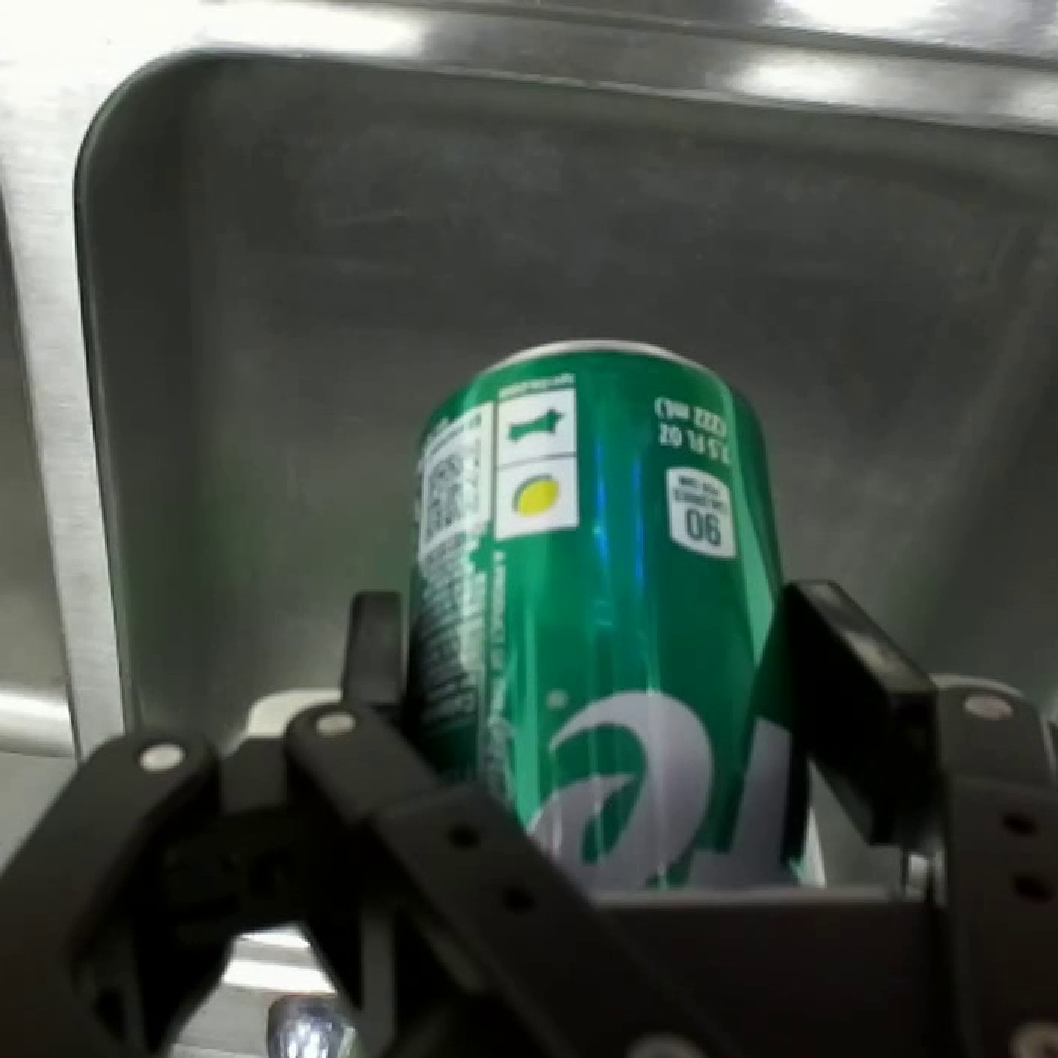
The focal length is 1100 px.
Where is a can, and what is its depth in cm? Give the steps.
Pixel: (601, 601)
Edge pixels: (411, 632), (778, 605)
Span in pixels = √((778 - 411)² + (632 - 605)²) = 368 px
Real span ≈ 5.0 cm
Distance = focal length × real span / span in pixels = 1100 × 5.0 / 368 = 14.9 cm
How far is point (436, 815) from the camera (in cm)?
9.7
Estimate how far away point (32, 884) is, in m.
0.097
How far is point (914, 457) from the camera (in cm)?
48.2
